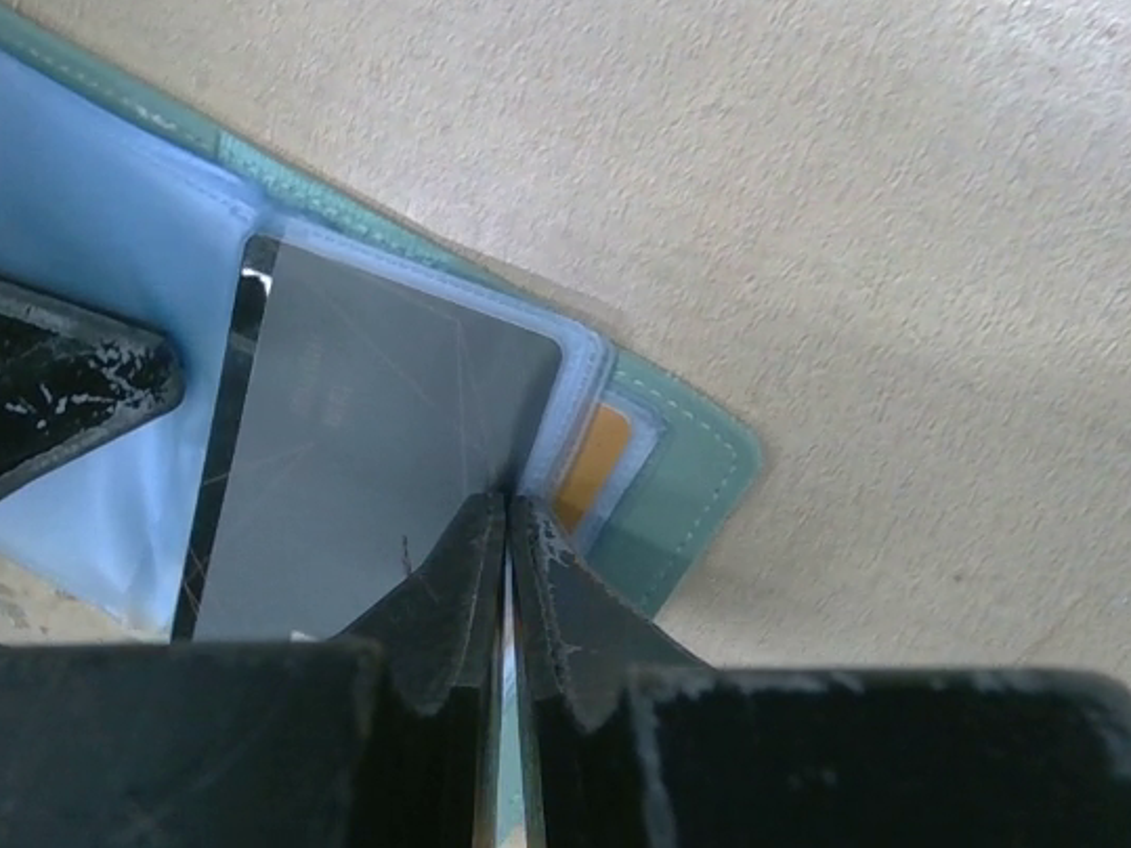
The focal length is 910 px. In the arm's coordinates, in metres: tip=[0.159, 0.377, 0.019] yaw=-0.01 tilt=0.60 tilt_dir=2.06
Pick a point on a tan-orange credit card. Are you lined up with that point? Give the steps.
Tan-orange credit card: pixel (607, 431)
Spot straight below the gripper: (529, 501)
Gap right in the image ≈ 0.014 m
Gap up in the image ≈ 0.015 m
Image right, in the arm's axes = (cos(yaw), sin(yaw)) = (cos(-0.01), sin(-0.01)) = (1.000, -0.010)
Image up, in the arm's axes = (-sin(yaw), cos(yaw)) = (0.010, 1.000)
Move = gap right × image right + gap up × image up = 0.014 × (1.000, -0.010) + 0.015 × (0.010, 1.000) = (0.014, 0.015) m
New position = tip + move = (0.159, 0.377) + (0.014, 0.015) = (0.173, 0.392) m
Distance to move = √(0.014² + 0.015²) = 0.021 m
Lined up (within 0.02 m)? 0.021 ≥ 0.02, so no
